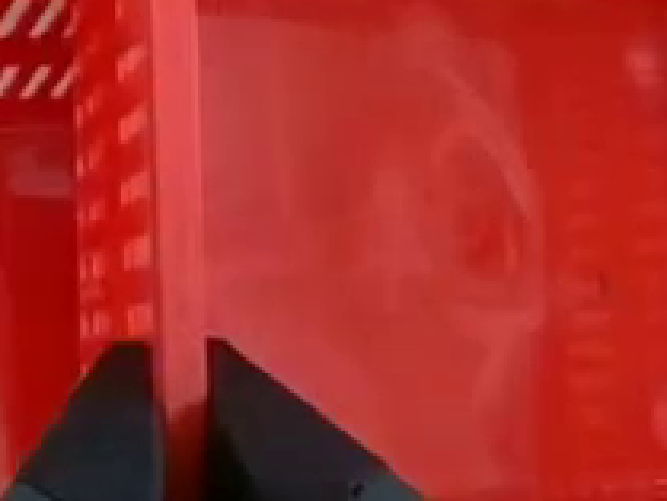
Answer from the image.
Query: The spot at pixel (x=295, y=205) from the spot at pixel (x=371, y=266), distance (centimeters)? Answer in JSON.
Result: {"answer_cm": 2.1}
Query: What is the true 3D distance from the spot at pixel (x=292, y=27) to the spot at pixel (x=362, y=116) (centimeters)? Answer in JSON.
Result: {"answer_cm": 2.4}
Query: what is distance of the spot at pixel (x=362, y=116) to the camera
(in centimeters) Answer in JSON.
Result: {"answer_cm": 22.7}
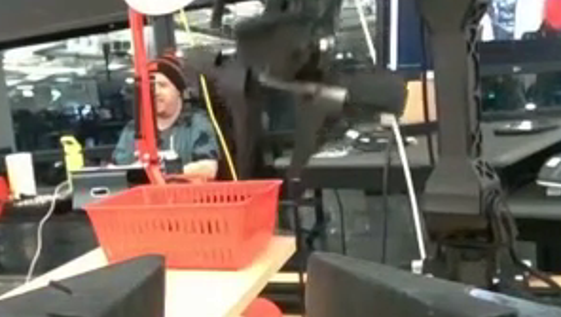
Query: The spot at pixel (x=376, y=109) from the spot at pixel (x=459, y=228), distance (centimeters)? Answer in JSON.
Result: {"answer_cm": 28.9}
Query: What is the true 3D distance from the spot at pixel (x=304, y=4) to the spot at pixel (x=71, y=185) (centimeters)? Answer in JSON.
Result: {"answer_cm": 240.1}
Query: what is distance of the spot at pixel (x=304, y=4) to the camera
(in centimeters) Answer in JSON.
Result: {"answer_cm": 48.9}
